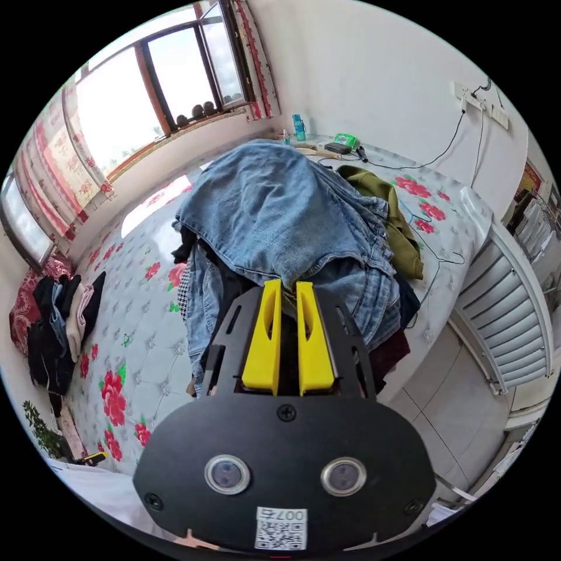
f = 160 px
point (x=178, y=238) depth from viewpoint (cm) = 64.1
